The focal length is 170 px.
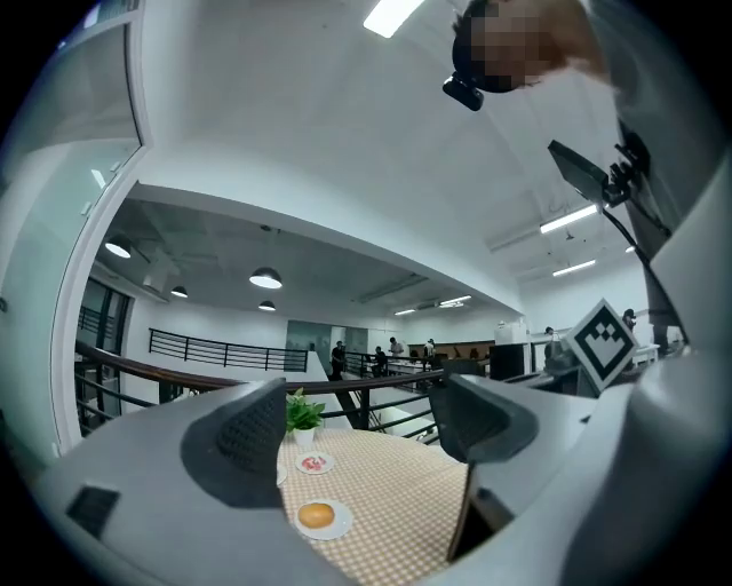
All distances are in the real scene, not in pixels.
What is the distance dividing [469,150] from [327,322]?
20.537 feet

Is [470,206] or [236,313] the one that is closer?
[470,206]

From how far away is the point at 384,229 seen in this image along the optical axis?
5.507 feet

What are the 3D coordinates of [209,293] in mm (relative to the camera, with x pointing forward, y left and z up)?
(4401, 5016, 35)

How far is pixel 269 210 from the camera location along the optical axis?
1082 mm

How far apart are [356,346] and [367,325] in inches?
37.19

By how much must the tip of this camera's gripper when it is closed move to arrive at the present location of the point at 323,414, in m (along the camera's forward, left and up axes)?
(0.916, 0.307, -0.773)

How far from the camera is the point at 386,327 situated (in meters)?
6.804

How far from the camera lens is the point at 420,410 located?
11.577 ft

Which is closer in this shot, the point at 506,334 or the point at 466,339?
the point at 506,334

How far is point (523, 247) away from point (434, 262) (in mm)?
3386

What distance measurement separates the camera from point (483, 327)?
207.03 inches

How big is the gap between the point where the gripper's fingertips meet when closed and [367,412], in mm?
1373

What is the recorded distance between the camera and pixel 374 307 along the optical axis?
6796mm

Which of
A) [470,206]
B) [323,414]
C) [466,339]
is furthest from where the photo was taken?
[466,339]

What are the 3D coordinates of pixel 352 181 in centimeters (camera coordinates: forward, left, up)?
(164.6, 14.8, 121.1)

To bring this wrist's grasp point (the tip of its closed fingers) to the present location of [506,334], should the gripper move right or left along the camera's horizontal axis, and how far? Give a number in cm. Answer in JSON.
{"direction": "right", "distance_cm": 137.0}

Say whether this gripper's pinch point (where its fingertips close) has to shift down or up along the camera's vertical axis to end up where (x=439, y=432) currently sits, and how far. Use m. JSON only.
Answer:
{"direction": "down", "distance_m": 0.733}

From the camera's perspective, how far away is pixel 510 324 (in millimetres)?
1384

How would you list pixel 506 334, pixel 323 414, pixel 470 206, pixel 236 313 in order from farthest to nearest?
pixel 236 313
pixel 470 206
pixel 506 334
pixel 323 414

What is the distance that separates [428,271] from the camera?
2020mm

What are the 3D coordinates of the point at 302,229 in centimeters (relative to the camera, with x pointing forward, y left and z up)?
(130.6, 52.2, 53.1)

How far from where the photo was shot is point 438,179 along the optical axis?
93.57 inches

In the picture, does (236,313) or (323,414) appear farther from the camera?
(236,313)

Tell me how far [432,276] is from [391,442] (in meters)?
1.890

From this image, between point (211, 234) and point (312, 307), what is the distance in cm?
398.0

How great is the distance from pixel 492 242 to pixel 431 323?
380.2cm
